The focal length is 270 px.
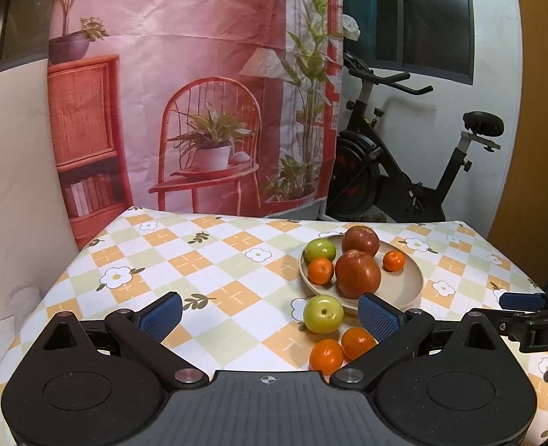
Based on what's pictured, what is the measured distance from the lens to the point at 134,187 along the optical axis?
2.502 feet

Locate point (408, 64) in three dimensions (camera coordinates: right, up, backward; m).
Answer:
(0.837, 0.987, -1.345)

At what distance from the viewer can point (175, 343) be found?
0.914ft

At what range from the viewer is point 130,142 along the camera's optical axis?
0.70m

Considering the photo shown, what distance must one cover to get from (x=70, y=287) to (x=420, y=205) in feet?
4.51

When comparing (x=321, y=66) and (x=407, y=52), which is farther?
(x=407, y=52)

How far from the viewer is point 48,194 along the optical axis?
29.93 inches

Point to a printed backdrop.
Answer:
(201,93)

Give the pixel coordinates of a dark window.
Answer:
(435, 23)

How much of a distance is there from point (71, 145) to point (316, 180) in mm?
1114

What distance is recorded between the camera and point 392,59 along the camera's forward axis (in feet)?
4.64

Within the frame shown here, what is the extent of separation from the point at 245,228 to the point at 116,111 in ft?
1.69

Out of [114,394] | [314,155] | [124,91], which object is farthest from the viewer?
[314,155]

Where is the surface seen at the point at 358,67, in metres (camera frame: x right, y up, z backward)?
(0.446, 0.816, -1.227)

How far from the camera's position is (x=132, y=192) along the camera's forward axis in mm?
762

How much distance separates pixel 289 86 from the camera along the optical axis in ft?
3.40

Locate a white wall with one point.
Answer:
[494, 56]

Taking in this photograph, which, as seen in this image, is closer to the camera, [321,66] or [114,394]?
[114,394]

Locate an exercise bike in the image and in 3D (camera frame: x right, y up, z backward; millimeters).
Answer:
(384, 154), at (564, 352, -1296)

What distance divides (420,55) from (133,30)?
1542 millimetres

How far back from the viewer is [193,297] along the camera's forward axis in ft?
1.15

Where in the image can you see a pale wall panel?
(15,166)

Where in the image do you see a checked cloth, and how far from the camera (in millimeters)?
[201,261], 428 millimeters
